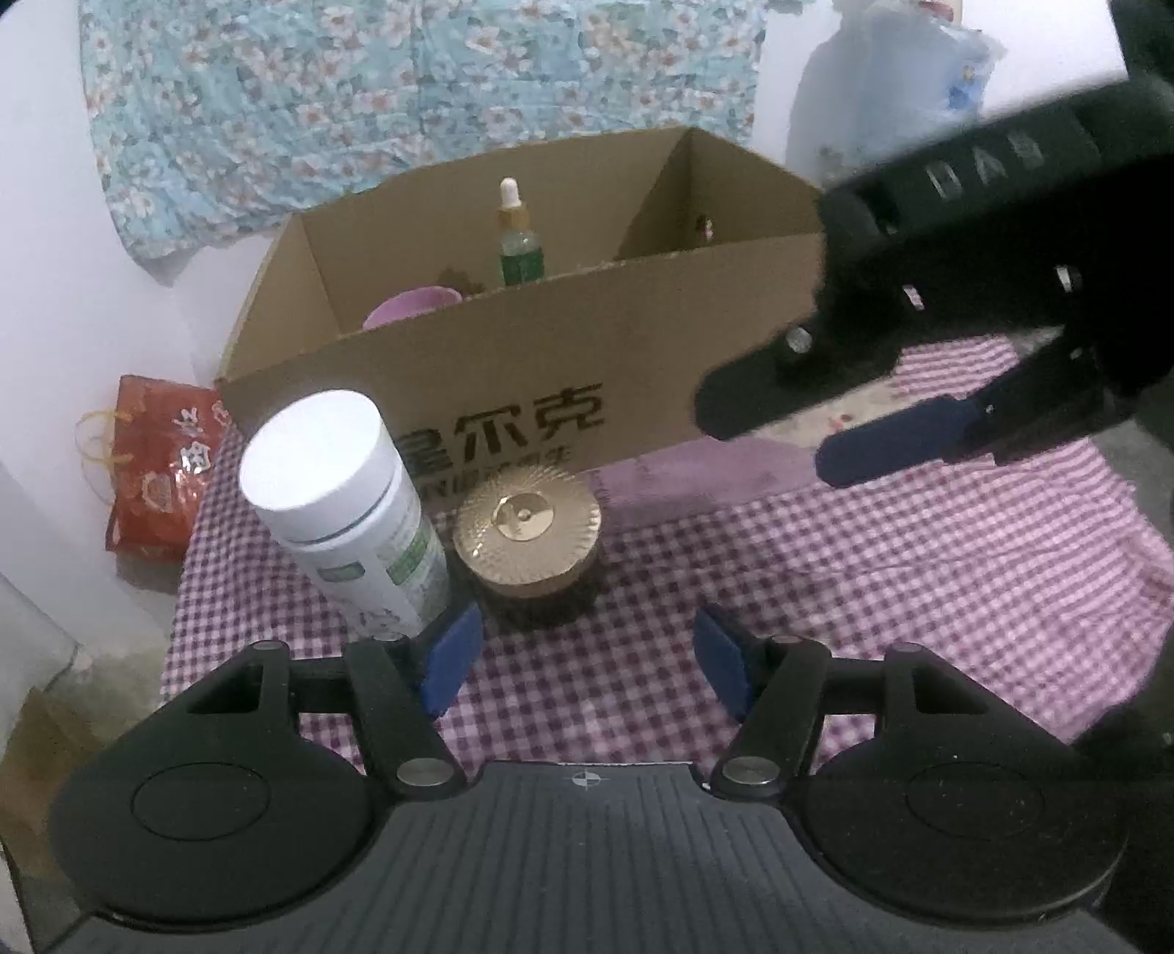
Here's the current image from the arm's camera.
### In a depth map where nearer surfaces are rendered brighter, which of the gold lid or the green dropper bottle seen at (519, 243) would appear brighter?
The gold lid.

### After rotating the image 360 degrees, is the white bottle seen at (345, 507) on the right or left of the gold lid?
Left.

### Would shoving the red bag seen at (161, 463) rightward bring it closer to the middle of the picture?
Yes.

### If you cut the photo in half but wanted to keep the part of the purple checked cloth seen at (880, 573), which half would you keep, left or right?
Right.

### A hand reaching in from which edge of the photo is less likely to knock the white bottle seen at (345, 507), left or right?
Right.

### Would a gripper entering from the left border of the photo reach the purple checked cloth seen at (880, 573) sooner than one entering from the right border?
No.

